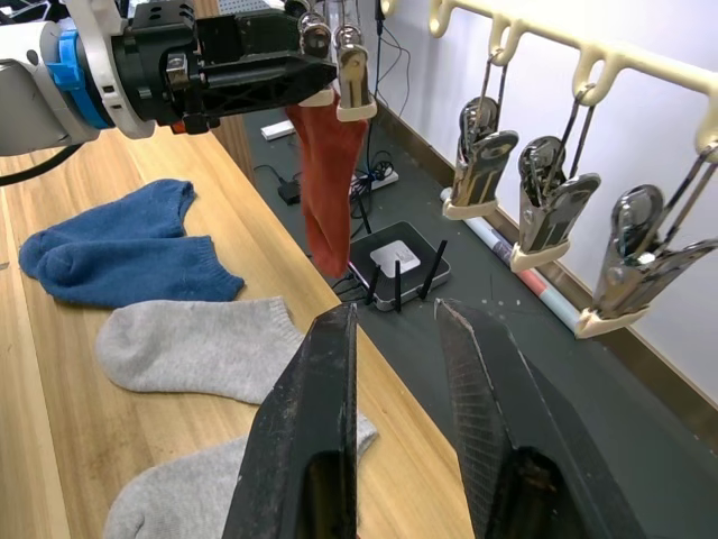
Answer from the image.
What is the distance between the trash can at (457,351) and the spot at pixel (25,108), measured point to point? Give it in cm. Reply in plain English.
I don't see the trash can anywhere in the frame.
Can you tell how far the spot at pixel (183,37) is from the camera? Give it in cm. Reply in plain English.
Somewhere near 21.6 centimetres.
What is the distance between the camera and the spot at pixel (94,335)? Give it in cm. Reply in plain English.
37.4 centimetres from the camera.
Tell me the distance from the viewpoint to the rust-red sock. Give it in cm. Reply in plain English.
About 32.2 centimetres.
